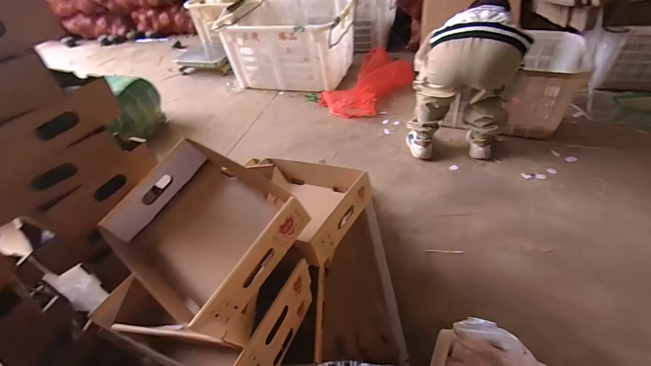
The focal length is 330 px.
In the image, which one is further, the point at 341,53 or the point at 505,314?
the point at 341,53

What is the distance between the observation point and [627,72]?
4.494 ft

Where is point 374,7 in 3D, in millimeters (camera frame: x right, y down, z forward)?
(267, -960, 1784)

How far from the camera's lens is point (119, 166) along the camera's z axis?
2.410ft

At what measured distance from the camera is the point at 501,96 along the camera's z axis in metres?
1.07

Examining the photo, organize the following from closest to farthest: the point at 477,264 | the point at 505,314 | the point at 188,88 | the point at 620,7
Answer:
the point at 505,314 → the point at 477,264 → the point at 620,7 → the point at 188,88

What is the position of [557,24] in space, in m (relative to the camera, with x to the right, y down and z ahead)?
(0.963, -0.660, 1.352)

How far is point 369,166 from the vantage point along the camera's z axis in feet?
3.97

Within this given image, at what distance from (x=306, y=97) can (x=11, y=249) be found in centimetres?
124.8

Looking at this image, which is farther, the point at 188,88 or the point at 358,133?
the point at 188,88

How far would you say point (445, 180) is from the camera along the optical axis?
1152 mm

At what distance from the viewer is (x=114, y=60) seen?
235.5 centimetres

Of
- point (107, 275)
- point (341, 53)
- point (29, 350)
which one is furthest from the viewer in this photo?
point (341, 53)

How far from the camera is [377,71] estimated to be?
1728mm

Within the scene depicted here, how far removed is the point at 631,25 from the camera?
124.2 cm

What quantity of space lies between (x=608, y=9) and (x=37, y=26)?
5.722 ft

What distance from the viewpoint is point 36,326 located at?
1.838 ft

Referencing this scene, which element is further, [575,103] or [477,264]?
[575,103]

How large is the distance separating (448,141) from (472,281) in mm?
601

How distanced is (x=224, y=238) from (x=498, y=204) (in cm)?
85.4

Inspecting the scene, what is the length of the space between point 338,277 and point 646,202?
3.321ft

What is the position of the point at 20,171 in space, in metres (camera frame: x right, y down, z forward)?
(-0.548, -0.021, 0.592)

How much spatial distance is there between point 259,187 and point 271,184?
23 millimetres
